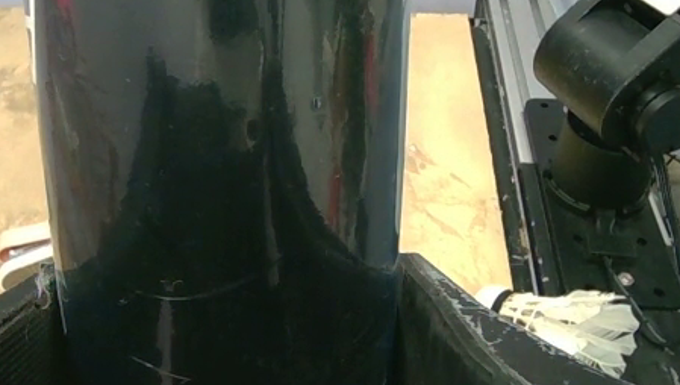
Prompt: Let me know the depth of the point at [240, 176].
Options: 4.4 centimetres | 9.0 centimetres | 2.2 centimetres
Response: 9.0 centimetres

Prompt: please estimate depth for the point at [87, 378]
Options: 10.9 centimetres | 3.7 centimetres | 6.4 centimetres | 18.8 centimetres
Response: 10.9 centimetres

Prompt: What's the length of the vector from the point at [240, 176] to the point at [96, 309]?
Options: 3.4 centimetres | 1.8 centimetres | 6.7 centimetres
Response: 3.4 centimetres

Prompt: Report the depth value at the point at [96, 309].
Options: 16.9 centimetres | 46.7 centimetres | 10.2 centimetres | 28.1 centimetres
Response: 10.2 centimetres

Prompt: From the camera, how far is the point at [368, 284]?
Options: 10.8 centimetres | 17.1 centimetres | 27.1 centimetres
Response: 10.8 centimetres

